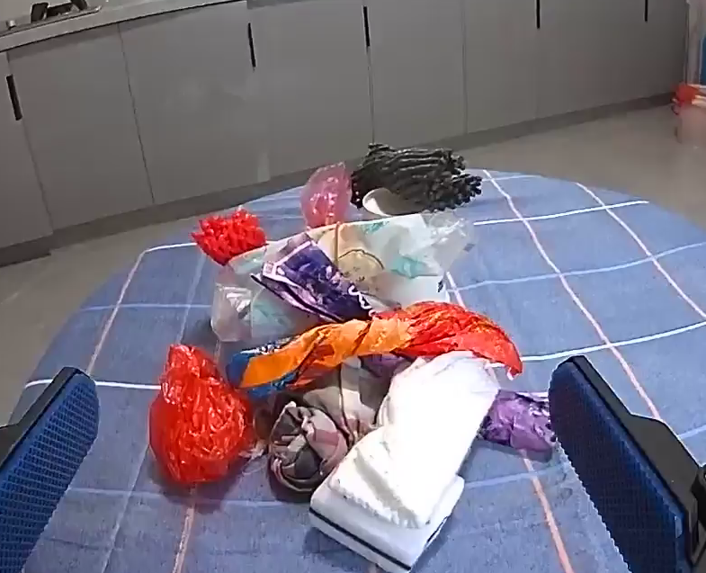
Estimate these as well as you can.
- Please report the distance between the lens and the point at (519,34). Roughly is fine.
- Roughly 2.12 metres.
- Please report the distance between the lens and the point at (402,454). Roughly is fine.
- Roughly 0.24 metres.
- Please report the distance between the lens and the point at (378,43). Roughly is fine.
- Roughly 1.89 metres.
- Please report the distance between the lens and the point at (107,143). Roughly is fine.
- Roughly 1.68 metres.
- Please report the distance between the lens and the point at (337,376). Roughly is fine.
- Roughly 0.30 metres.
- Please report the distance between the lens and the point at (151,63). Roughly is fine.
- Roughly 1.61 metres.
